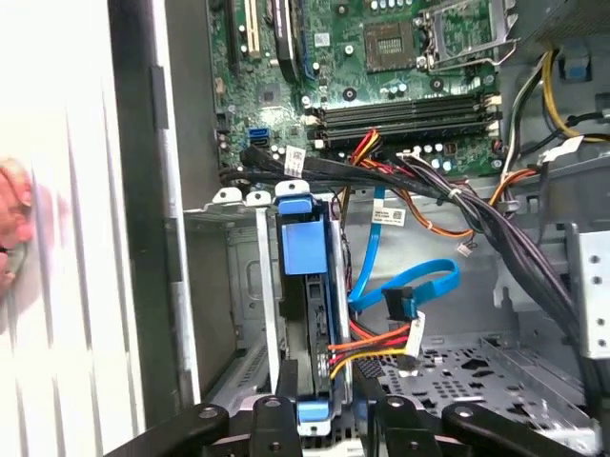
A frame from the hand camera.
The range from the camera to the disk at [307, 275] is 198mm.
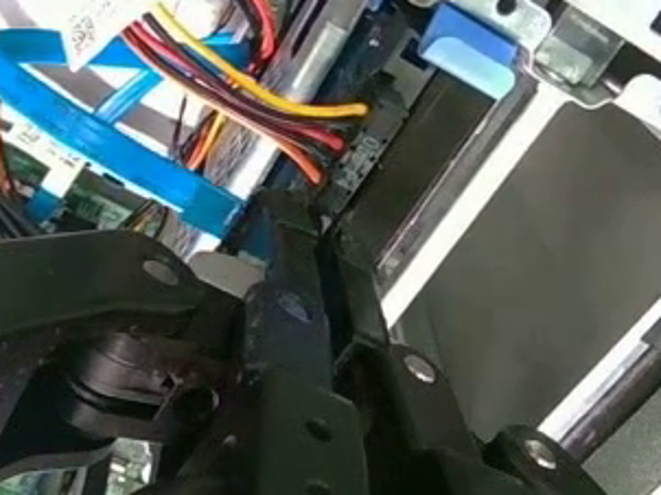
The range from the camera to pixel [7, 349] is 86mm.
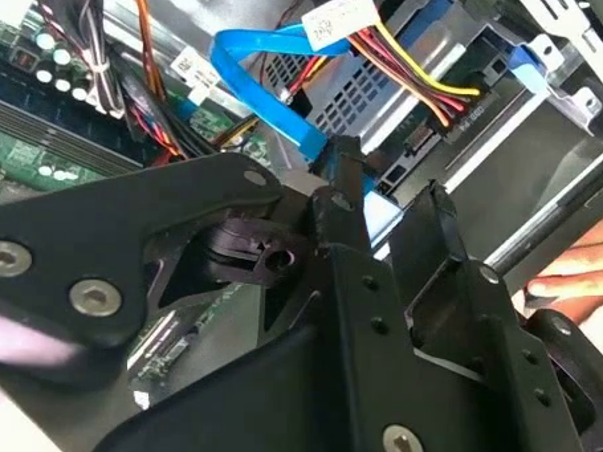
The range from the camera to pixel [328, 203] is 115mm.
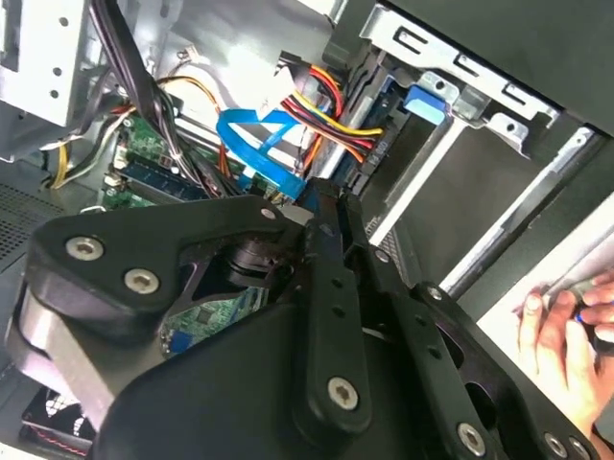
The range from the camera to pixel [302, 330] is 76mm.
